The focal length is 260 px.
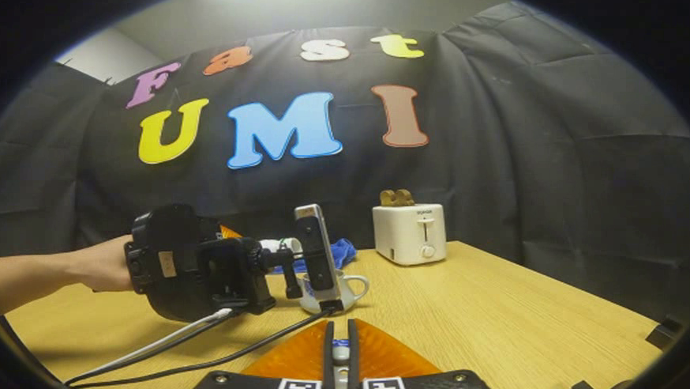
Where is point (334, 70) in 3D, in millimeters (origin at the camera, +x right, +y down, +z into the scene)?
(-22, -481, 791)

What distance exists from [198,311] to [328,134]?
0.679 metres

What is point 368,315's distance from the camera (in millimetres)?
295

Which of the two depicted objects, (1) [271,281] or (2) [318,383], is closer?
(2) [318,383]

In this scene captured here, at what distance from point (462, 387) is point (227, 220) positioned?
800 mm

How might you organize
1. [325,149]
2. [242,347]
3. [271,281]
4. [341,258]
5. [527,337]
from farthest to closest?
[325,149] > [341,258] > [271,281] > [242,347] > [527,337]

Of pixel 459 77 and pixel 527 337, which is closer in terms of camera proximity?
pixel 527 337

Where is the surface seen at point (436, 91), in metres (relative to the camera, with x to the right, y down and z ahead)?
(0.309, -0.410, 0.786)

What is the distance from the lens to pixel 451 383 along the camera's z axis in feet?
0.189

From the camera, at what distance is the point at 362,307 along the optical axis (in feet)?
1.069

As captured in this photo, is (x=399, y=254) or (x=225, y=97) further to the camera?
(x=225, y=97)

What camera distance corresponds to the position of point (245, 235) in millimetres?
748

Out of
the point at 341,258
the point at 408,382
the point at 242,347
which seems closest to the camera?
the point at 408,382

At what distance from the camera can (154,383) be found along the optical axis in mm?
117

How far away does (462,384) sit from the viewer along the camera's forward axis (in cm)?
5.6

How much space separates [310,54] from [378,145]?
0.466 metres

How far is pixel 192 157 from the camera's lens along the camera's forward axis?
2.453 ft

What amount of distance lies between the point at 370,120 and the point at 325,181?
0.254 m

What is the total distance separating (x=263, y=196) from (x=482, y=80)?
2.741 ft

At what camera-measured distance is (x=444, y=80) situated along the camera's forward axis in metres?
0.786

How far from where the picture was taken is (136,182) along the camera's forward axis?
0.730 meters

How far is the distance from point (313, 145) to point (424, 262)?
1.556 ft

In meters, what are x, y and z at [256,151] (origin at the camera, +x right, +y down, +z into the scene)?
(-0.258, -0.158, 0.750)
